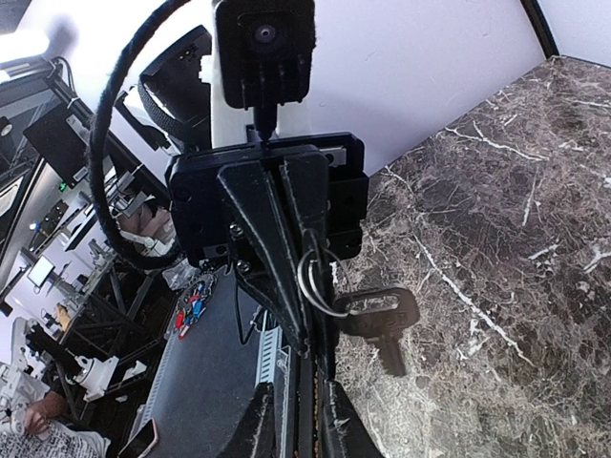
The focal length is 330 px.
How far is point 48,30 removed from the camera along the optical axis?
55.1 cm

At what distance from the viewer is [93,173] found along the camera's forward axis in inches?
4.31

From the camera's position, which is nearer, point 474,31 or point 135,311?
point 474,31

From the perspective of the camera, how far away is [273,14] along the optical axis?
0.095 meters

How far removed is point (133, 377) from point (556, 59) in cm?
129.8

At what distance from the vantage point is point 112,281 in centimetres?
342.3

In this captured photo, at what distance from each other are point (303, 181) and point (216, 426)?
1.584 feet

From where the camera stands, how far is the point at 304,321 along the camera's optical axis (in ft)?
0.324

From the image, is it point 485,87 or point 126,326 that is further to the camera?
point 126,326

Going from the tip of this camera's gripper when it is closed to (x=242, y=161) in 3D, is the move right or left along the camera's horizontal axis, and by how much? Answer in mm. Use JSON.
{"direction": "left", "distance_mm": 24}

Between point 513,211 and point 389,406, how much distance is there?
0.966 ft

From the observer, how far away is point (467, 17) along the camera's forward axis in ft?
1.804

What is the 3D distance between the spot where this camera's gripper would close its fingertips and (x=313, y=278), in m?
0.038

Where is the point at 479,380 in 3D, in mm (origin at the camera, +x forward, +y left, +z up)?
(264, -180, -148)

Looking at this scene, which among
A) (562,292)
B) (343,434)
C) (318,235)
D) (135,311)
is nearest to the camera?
(343,434)

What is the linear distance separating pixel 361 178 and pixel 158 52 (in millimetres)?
664

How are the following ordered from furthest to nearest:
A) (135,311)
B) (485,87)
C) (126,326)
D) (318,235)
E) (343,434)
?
(135,311), (126,326), (485,87), (318,235), (343,434)

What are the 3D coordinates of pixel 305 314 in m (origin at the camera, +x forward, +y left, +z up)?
(0.099, -0.003, -0.026)

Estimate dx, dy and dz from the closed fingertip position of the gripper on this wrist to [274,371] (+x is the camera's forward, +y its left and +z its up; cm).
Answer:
(37.4, 3.4, -16.4)

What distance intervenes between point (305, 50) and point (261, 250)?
0.250ft

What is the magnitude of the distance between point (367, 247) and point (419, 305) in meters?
0.176

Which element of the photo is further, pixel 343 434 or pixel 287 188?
pixel 287 188

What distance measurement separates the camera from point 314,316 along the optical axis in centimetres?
10.0

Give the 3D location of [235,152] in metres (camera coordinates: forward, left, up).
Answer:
(0.150, 0.029, 0.037)

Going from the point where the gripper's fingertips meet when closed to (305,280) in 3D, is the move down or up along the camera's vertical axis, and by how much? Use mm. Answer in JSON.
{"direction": "up", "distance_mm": 36}

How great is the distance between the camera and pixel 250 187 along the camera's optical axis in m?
0.129

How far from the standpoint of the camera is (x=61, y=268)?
9.555 feet
